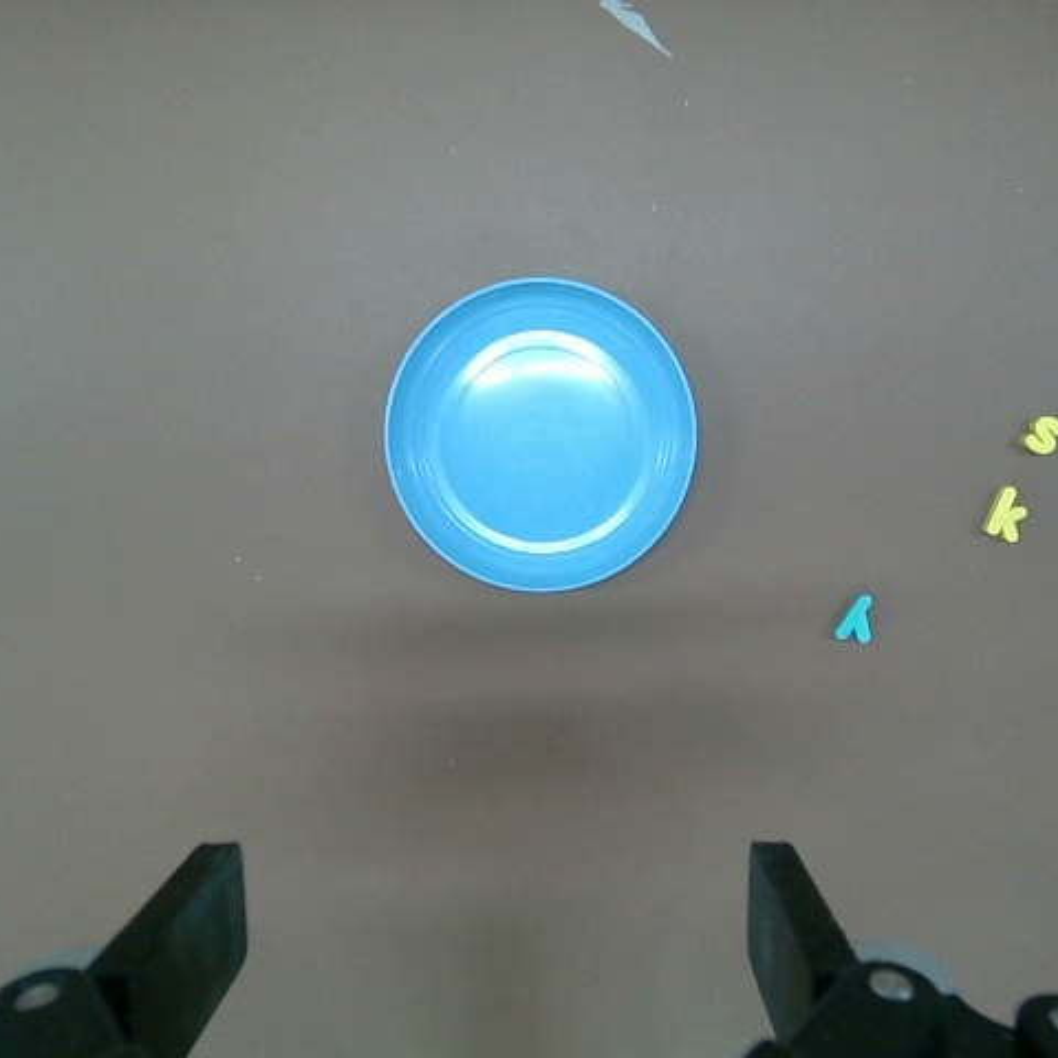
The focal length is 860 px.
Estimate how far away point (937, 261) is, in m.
0.543
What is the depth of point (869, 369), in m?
0.553
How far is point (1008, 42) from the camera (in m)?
0.522
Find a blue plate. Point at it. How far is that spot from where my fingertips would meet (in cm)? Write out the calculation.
Where the fingertips would meet: at (499, 861), depth ≈ 16.4 cm
Blue plate: at (538, 413), depth ≈ 55.7 cm
Forward = object depth − fingertip depth = 55.7 − 16.4 = 39.3 cm
Right of the fingertips ≈ 0.1 cm
Down from the fingertips ≈ -14.4 cm
Total distance = √(forward² + right² + down²) = √(39.3² + 0.1² + (-14.4)²) = 41.9 cm
